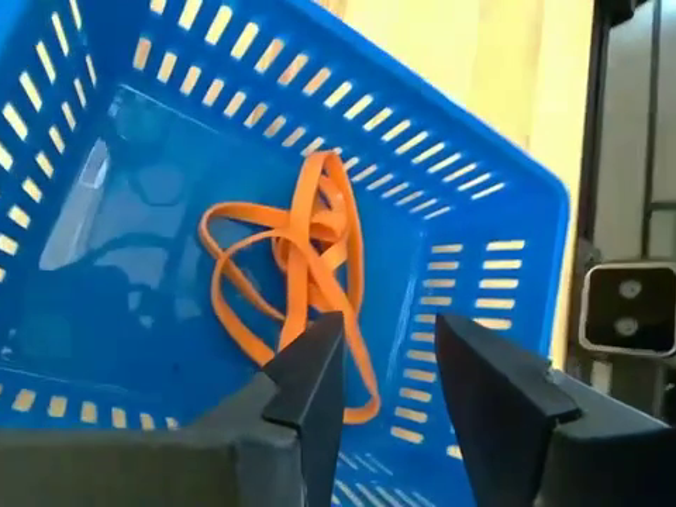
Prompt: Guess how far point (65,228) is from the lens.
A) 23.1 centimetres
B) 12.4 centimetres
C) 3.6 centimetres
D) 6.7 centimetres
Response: B)

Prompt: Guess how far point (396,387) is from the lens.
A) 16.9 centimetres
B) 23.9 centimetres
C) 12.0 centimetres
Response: A)

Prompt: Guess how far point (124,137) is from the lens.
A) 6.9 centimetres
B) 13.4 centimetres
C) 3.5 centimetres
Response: B)

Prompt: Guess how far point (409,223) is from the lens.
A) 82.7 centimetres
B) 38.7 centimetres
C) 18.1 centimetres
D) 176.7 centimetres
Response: C)

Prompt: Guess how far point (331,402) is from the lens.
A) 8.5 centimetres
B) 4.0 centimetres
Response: A)

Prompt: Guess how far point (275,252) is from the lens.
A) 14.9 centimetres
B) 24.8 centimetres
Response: A)

